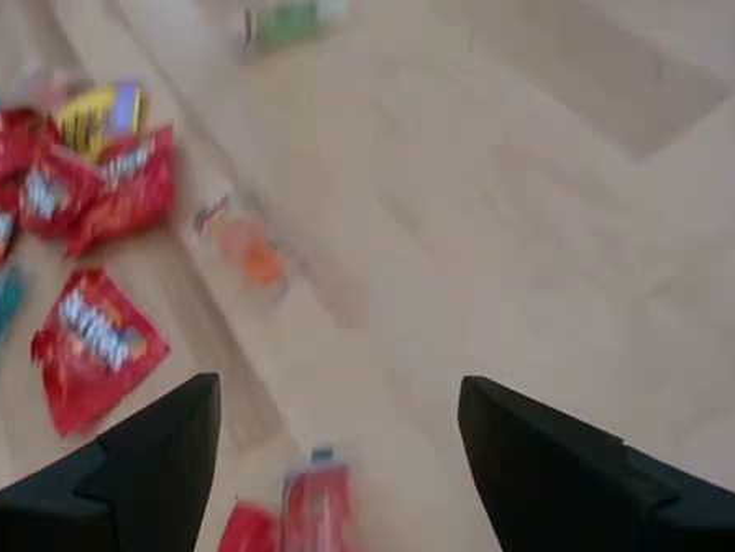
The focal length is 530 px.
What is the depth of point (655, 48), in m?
0.238
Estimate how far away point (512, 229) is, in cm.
23.0
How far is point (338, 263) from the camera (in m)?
0.254
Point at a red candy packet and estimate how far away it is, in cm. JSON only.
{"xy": [63, 179], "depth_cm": 31.5}
